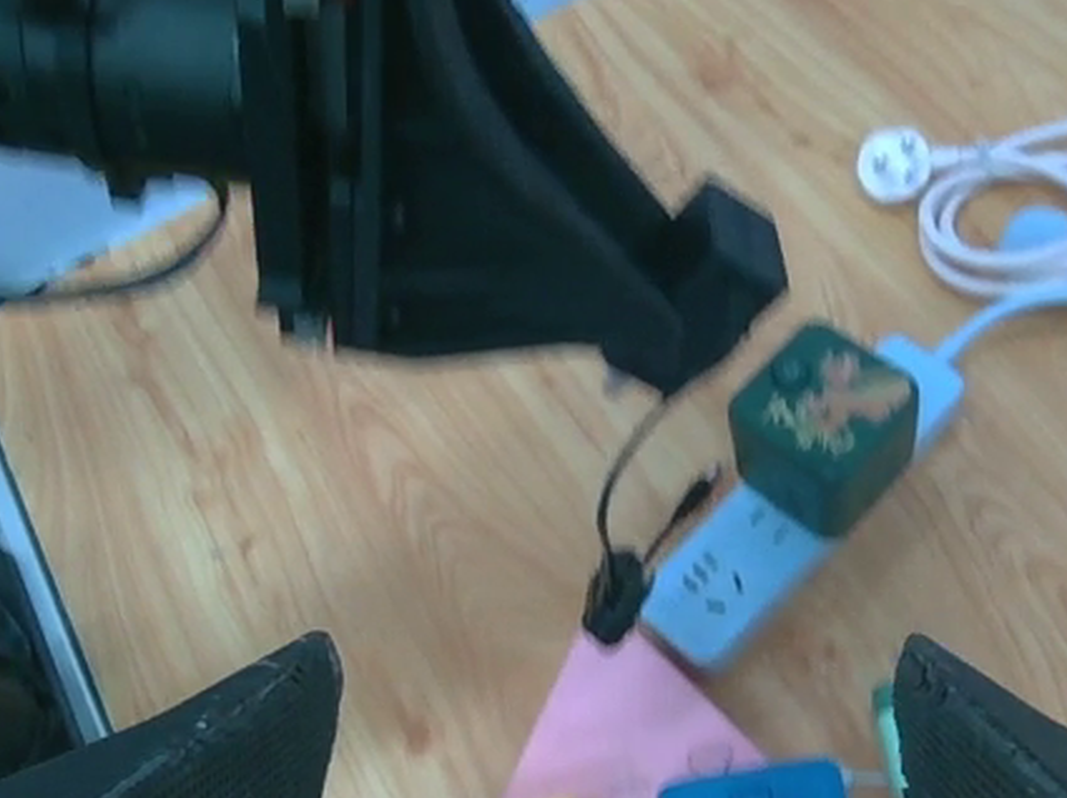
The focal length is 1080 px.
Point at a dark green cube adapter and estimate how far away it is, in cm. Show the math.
Pixel: (827, 410)
Endpoints: (764, 495), (885, 361)
Span in the image = sqrt((885 - 764)^2 + (495 - 361)^2) = 181 px
True span ≈ 7.2 cm
Depth = focal length * true span / span in the image = 1080 * 7.2 / 181 = 43.0 cm
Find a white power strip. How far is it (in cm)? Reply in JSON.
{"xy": [744, 560], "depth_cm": 44.8}
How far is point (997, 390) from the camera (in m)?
0.500
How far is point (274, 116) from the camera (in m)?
0.214
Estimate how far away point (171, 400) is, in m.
0.551
